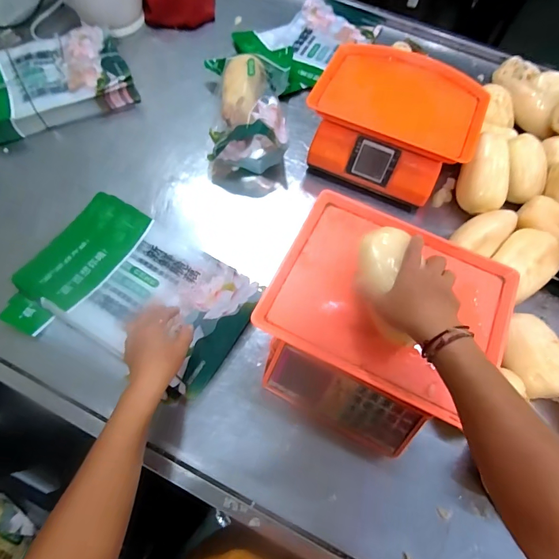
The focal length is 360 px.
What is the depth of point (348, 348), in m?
0.468
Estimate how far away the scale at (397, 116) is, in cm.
69.7
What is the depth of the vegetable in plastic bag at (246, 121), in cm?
71.1
